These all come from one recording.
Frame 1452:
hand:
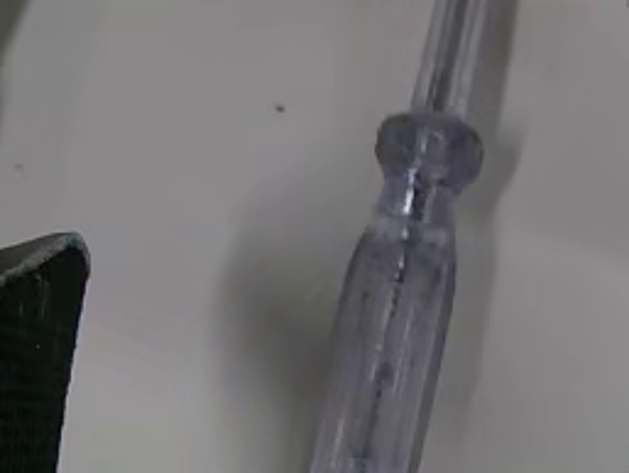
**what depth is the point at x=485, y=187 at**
Approx. 4.3 inches.

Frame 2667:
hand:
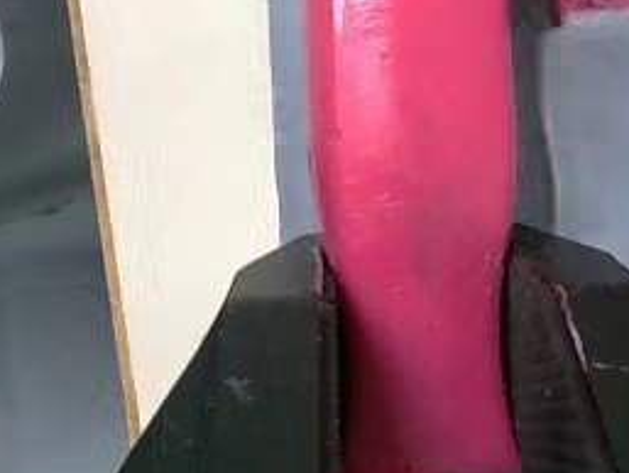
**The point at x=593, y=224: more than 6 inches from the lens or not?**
No.

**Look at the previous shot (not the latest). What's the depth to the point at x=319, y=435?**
Approx. 4.2 inches.

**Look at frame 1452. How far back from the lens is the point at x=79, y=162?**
Approx. 4.6 inches.

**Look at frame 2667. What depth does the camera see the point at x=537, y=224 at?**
Approx. 4.3 inches.

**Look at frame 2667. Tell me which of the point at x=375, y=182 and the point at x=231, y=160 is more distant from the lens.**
The point at x=231, y=160.

